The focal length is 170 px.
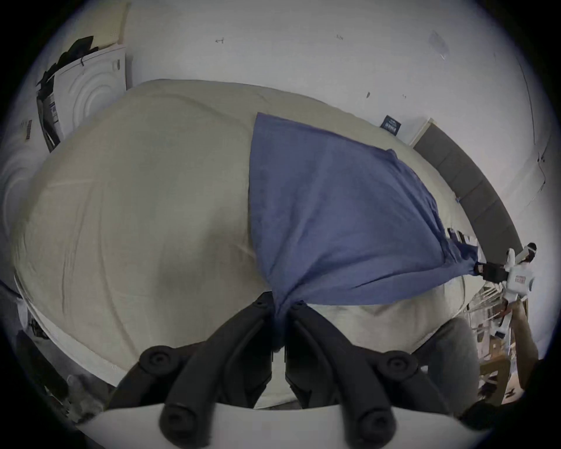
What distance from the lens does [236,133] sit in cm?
31.1

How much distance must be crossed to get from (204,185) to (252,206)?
7.8 cm

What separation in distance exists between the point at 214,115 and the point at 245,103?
0.164 meters

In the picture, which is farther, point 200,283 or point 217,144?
point 217,144

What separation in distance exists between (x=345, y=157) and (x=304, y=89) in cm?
79.6

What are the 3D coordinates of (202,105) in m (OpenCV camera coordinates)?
(-0.233, -0.359, 0.375)

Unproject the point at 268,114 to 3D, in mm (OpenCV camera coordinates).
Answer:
(-35, -322, 412)

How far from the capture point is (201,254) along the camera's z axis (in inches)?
6.60

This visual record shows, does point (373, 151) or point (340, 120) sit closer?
point (373, 151)

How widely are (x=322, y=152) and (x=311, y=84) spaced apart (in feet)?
2.674

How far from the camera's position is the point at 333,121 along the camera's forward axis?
1.854 feet

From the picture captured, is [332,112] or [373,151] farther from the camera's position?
[332,112]

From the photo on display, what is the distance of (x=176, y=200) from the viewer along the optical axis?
7.50 inches

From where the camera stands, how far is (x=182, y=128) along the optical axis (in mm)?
282

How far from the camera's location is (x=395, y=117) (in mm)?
880

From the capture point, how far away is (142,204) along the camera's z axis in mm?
170

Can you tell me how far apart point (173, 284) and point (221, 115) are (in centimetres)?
40.3

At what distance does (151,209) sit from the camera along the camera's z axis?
0.564 ft

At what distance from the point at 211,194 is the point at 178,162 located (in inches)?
3.79

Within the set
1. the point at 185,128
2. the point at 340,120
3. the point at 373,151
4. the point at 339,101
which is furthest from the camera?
the point at 339,101

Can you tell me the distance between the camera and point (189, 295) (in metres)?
0.141

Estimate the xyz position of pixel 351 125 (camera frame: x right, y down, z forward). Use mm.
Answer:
(323, -454, 626)

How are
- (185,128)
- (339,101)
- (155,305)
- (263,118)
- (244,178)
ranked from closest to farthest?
1. (155,305)
2. (244,178)
3. (185,128)
4. (263,118)
5. (339,101)
